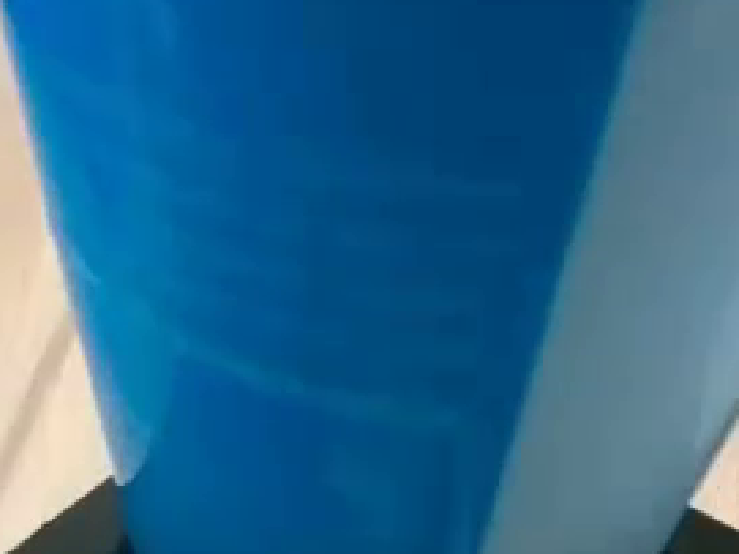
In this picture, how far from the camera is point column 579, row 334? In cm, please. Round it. 5cm
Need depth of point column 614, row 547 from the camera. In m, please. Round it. 0.07m
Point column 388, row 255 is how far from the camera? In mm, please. 46mm
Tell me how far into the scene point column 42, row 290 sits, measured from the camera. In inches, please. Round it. 10in
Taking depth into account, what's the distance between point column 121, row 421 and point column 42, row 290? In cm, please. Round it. 21cm
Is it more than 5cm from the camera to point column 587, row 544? yes
